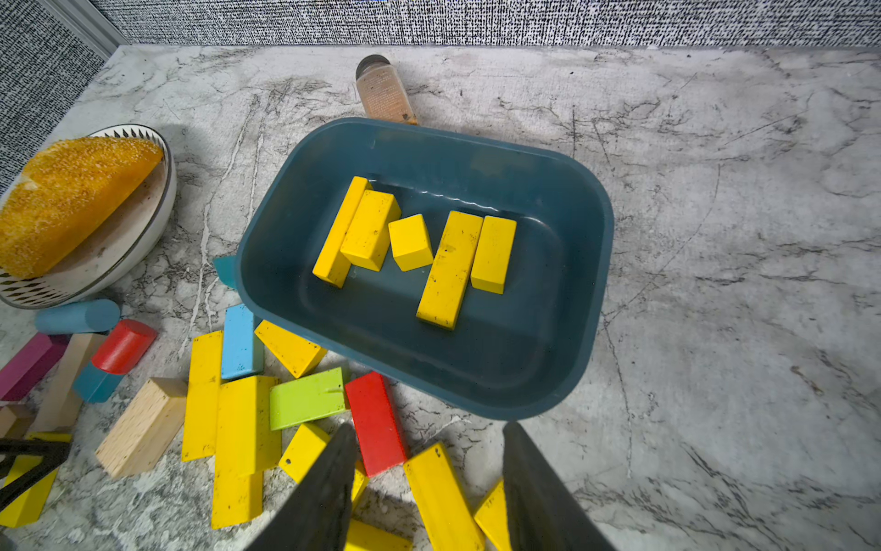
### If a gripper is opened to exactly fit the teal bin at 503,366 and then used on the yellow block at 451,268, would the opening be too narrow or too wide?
Too wide.

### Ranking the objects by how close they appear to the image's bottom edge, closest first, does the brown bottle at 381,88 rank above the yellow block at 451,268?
No.

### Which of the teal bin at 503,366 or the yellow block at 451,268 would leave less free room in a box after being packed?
The teal bin.

